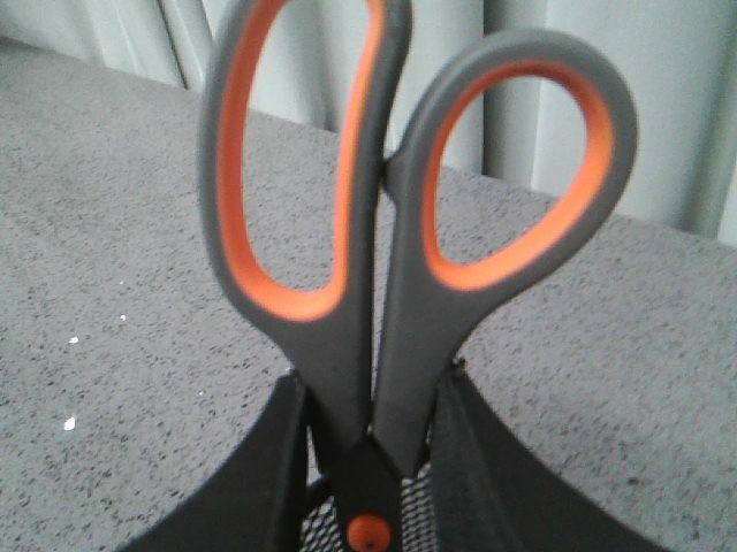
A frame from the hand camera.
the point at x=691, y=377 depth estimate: 26 cm
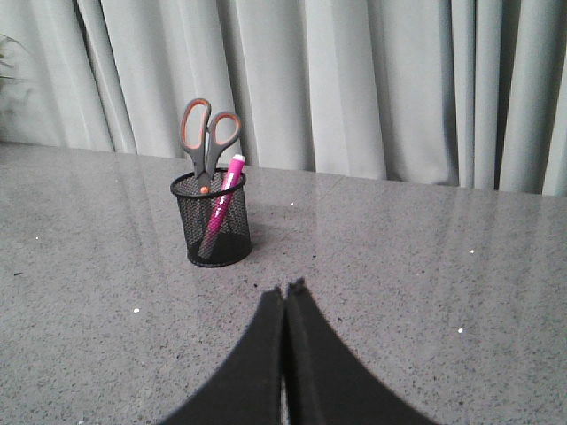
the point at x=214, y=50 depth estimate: 78 cm
